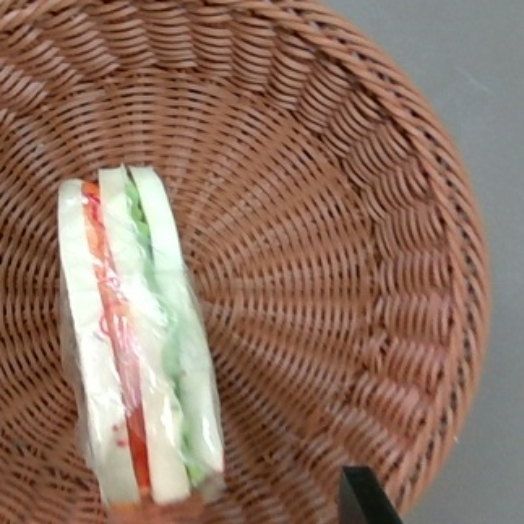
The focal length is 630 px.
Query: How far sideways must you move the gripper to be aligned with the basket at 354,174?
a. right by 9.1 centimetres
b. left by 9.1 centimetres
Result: a
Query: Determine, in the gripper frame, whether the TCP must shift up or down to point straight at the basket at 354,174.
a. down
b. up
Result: b
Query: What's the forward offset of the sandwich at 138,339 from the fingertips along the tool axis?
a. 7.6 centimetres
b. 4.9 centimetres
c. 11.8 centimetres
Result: a
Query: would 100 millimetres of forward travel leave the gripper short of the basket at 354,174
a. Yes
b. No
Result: a
